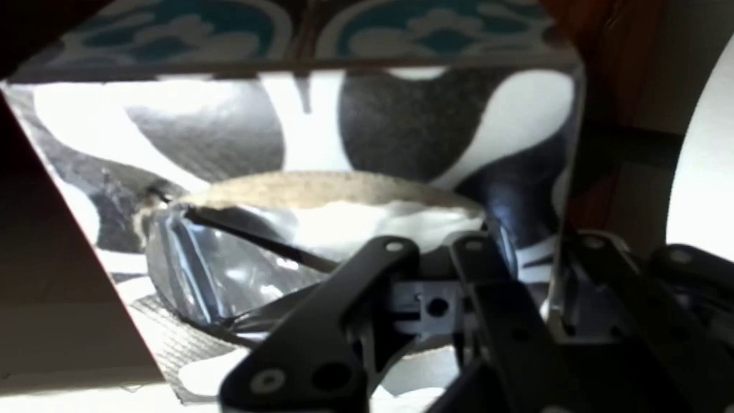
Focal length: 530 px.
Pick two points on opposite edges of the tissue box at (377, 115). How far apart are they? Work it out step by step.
Actual span ≈ 12.4 cm
Opposite edges: (106, 271), (549, 17)
Span in the image = sqrt((549 - 106)^2 + (271 - 17)^2) = 511 px
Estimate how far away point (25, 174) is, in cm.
75.3
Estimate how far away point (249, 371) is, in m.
0.086
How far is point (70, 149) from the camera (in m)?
0.109
